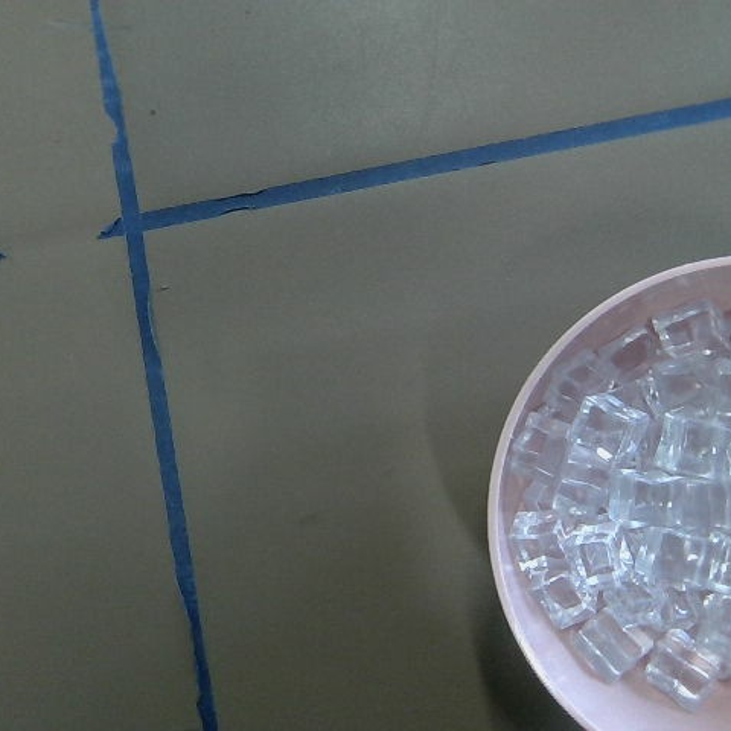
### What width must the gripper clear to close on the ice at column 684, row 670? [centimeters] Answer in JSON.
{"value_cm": 3.1}

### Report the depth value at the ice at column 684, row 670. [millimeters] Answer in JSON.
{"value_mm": 307}

